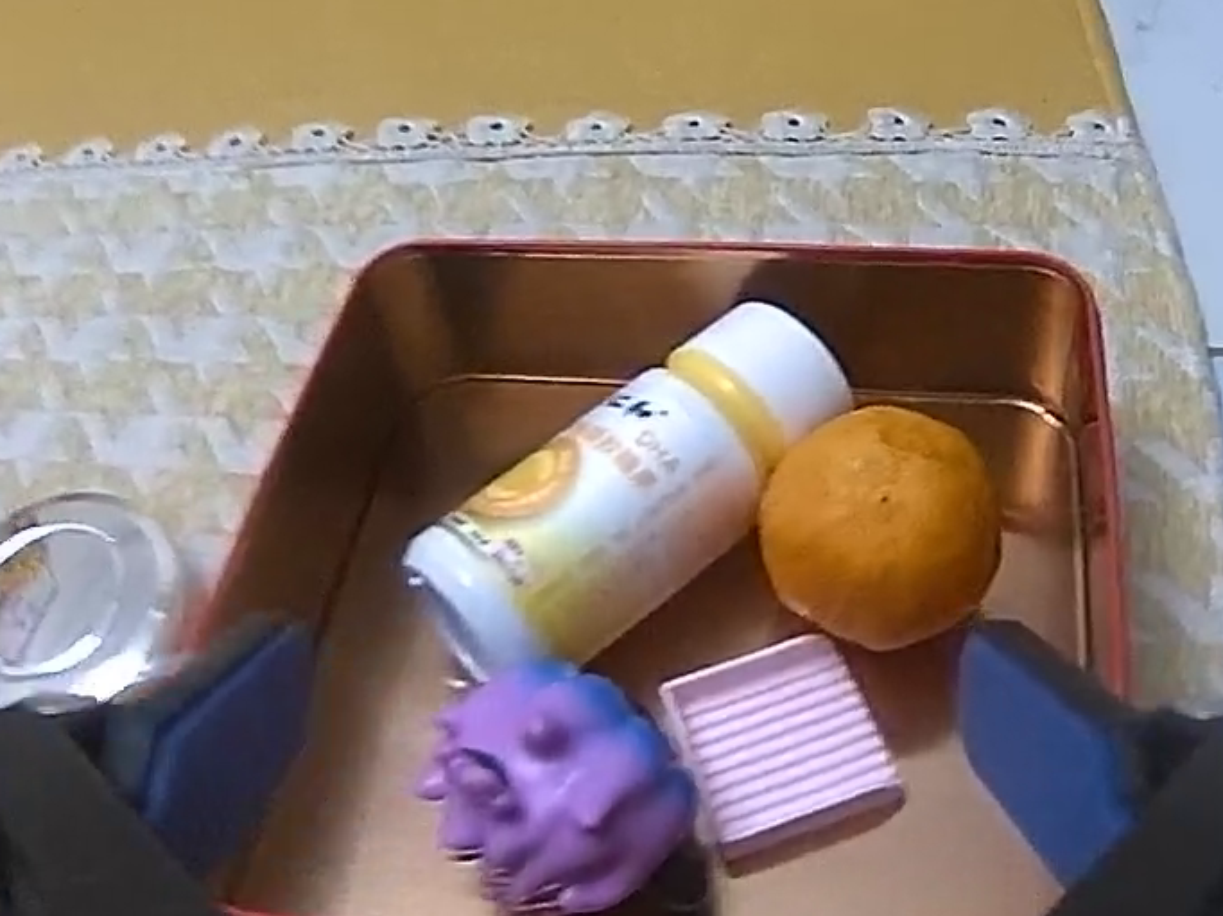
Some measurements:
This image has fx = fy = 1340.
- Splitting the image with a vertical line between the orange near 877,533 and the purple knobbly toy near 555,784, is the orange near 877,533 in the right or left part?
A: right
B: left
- A
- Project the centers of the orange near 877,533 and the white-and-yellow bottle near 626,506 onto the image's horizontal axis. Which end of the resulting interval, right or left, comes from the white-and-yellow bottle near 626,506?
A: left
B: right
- A
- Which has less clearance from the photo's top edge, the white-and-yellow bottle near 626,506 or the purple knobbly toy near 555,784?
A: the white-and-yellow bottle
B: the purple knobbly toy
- A
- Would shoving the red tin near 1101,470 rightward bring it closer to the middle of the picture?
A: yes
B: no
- B
